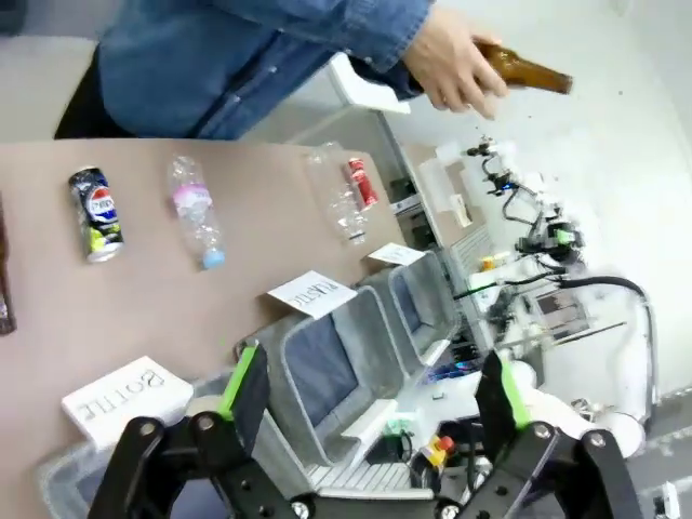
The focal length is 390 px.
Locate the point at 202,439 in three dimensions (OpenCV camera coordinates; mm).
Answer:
(-37, 45, 89)

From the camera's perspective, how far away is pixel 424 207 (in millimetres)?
1915

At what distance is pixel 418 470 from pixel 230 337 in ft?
2.65

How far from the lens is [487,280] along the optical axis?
1923 millimetres

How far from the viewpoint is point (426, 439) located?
1014 mm

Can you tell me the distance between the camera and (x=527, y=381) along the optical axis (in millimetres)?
872

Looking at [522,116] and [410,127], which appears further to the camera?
[410,127]

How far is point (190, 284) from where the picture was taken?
0.54 metres

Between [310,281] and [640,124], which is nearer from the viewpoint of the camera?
[310,281]

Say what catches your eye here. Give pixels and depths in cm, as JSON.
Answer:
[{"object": "dark can", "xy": [95, 213], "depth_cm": 40.2}, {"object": "red can", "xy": [361, 182], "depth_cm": 97.5}]

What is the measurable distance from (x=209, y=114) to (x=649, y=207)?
10.846 feet

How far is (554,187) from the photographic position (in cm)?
291.6

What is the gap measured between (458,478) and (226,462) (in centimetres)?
136.0

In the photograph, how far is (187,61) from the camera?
1.596ft

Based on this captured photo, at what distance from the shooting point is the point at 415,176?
1.93 metres

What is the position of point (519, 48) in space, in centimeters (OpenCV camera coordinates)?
(145.8, -183.5, 273.9)

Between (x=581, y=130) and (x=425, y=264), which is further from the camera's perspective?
(x=581, y=130)

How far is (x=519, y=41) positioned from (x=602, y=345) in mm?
2718
